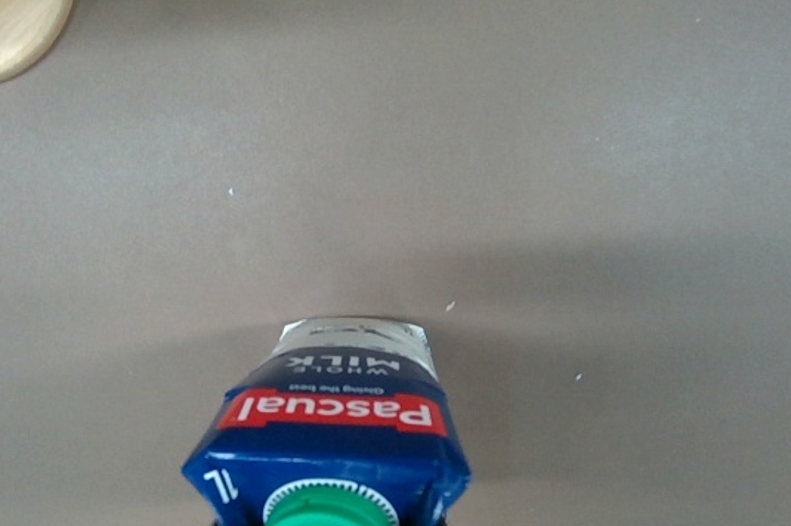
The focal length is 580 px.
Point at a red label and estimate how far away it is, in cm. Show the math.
Pixel: (255, 408)
Opposite edges: (228, 407), (441, 415)
Apparent size = sqrt((441 - 228)**2 + (415 - 407)**2) = 213 px
Physical size ~ 5.6 cm
Depth = focal length * physical size / apparent size = 580 * 5.6 / 213 = 15.2 cm
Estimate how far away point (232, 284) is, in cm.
30.8
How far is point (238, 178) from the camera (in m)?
0.30
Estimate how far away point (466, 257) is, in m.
0.31
